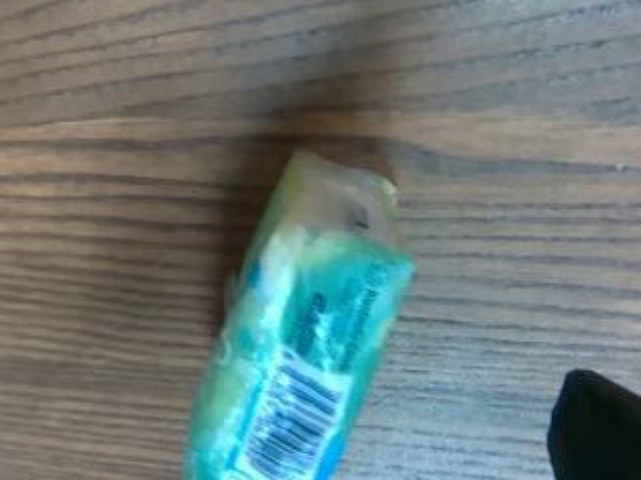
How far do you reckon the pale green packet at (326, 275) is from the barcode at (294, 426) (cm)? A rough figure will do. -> 3 centimeters
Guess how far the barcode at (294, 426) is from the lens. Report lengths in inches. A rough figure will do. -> 5 inches
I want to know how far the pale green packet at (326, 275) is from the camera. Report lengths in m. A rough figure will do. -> 0.12 meters
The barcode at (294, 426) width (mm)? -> 15 millimeters
